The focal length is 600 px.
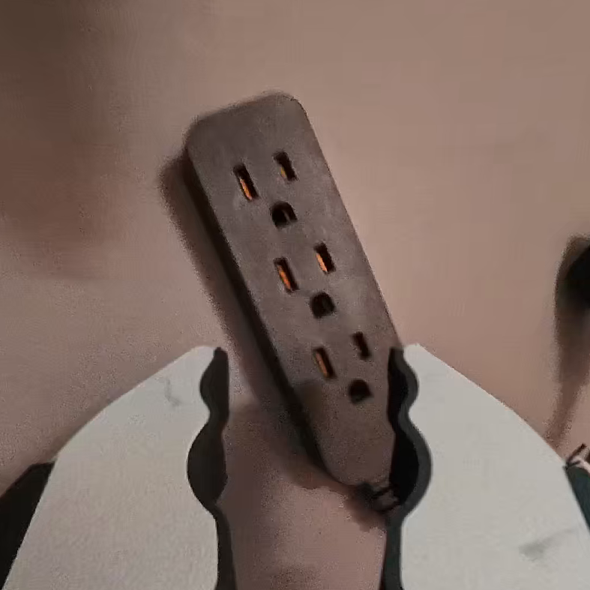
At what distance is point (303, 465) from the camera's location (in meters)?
0.199

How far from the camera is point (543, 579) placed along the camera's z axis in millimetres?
69

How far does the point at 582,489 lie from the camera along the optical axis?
84 mm

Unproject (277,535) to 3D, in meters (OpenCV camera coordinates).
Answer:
(-0.005, 0.083, 0.194)

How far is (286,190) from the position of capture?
185 mm

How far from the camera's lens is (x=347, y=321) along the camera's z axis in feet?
0.605

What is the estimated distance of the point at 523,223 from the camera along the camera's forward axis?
0.229m

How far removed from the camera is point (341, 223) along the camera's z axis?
0.188 metres

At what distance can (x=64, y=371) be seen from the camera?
18.7cm

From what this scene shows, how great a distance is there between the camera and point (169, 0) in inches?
8.22
